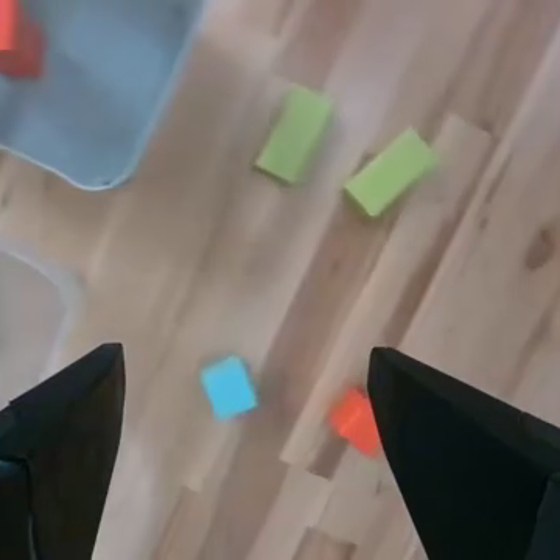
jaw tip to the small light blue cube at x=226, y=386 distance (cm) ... 23.1
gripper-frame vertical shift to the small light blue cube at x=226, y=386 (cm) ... down 12.3
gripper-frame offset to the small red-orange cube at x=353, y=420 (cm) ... right 8.3, then down 14.8, then forward 19.4
